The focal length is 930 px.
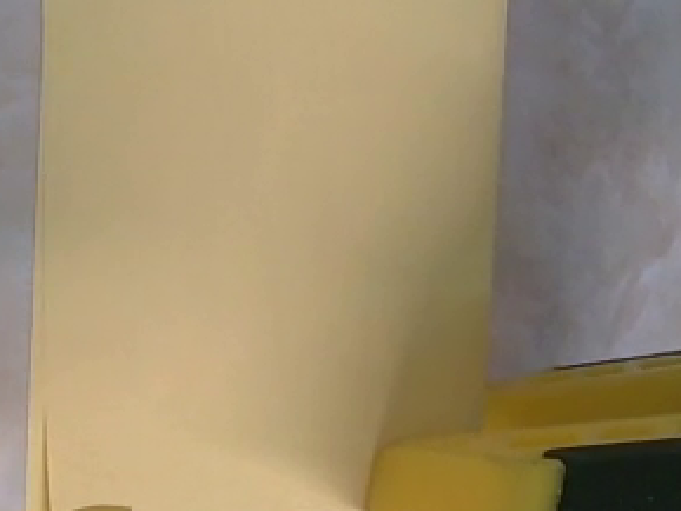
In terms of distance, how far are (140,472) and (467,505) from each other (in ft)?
0.160

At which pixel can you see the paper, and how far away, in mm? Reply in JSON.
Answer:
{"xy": [272, 163], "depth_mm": 147}

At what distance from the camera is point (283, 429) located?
0.154 m

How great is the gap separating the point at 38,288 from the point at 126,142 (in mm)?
24

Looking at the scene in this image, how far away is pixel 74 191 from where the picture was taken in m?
0.125

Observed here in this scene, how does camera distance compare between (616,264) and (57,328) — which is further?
(616,264)

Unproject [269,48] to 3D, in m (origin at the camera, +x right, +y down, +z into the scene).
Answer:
(-0.011, -0.033, 0.145)

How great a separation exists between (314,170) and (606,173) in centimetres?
13.3

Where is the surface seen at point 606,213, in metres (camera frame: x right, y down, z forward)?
(0.071, -0.012, 0.264)

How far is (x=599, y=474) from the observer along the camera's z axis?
4.53 inches

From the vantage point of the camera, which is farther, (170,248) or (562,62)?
(562,62)

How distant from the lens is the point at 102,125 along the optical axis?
0.418 ft

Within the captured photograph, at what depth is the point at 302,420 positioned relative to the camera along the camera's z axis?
155mm

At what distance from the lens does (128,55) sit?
0.129 metres

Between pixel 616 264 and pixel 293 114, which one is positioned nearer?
pixel 293 114

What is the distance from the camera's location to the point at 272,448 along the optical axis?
15.3 cm

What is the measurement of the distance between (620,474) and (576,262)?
0.470 ft

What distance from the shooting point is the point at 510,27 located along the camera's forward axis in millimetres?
212
